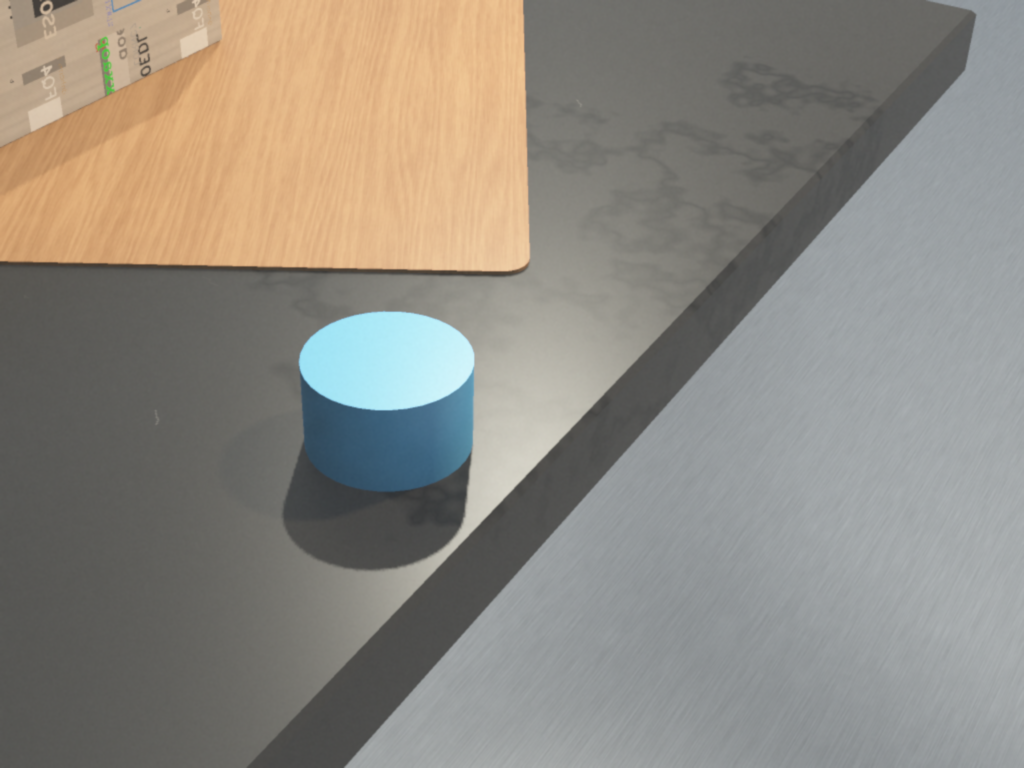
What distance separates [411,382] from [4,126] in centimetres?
22.0

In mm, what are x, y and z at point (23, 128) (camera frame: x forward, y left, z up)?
(528, 164, 86)

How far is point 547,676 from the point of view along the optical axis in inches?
52.72

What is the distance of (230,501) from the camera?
1.238 feet

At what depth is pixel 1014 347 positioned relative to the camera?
1.778 meters

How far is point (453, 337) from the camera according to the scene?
39.4cm

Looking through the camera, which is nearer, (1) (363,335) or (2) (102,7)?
(1) (363,335)

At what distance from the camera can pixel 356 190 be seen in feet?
1.657

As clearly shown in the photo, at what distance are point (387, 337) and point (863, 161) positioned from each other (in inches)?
9.68

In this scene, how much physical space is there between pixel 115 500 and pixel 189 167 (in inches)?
6.72

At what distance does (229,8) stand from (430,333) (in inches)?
11.24

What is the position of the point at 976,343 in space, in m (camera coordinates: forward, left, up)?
(1.783, -0.528, 0.046)

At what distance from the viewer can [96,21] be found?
0.540 metres

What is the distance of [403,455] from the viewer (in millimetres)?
376

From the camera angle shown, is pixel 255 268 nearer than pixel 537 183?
Yes

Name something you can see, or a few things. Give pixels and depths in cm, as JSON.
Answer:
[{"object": "cylinder", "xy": [387, 400], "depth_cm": 37.1}]

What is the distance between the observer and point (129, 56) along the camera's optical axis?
0.560 metres

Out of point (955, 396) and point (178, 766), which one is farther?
point (955, 396)
